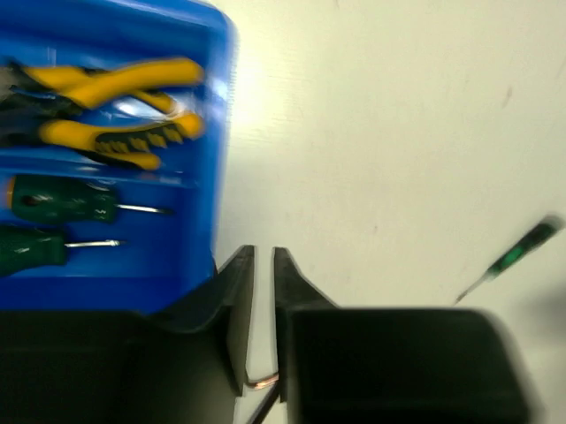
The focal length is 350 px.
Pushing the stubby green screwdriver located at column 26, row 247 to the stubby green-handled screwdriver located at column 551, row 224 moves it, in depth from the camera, farther
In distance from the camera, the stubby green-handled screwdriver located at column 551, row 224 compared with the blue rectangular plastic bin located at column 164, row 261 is farther.
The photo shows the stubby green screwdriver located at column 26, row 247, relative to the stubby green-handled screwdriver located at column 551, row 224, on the left.
